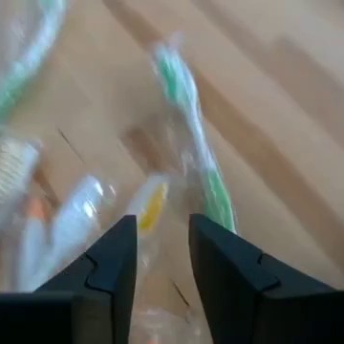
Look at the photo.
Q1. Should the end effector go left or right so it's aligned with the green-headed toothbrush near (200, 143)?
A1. Right

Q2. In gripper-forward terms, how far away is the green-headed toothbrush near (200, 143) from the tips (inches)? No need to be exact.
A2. 2 in

